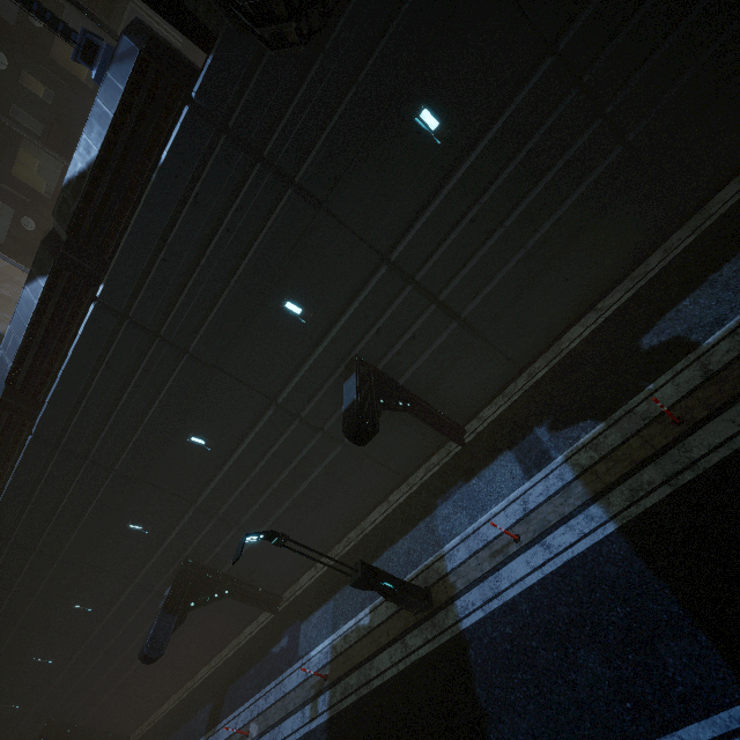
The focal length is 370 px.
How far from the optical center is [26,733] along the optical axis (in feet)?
74.9

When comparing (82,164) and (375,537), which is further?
(375,537)

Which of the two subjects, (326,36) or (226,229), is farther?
(226,229)

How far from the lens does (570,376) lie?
35.0 ft

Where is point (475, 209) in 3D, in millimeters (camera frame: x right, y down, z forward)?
(2839, -4298, 9930)

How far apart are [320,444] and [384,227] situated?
25.1 feet

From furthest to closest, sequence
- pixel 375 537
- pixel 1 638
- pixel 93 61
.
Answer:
pixel 1 638 > pixel 375 537 > pixel 93 61

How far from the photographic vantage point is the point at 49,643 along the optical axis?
1880 cm

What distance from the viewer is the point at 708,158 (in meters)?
9.76

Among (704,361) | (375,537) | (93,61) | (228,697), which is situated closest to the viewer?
(704,361)

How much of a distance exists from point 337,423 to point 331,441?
31.8 inches

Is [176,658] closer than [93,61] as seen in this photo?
No

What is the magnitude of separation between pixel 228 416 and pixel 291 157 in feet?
27.5

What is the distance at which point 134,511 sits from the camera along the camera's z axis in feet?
48.5

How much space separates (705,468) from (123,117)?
48.5ft

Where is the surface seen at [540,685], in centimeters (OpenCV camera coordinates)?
(327, 604, 709)

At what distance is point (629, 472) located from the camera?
26.0ft

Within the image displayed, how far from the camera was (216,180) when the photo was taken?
9.32 metres

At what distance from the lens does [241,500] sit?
1446cm

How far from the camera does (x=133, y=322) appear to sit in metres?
11.1

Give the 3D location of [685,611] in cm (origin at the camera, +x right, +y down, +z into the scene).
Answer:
(514, 393, 604)

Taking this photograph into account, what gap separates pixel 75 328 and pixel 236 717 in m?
16.1

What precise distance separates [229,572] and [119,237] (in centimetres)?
1416
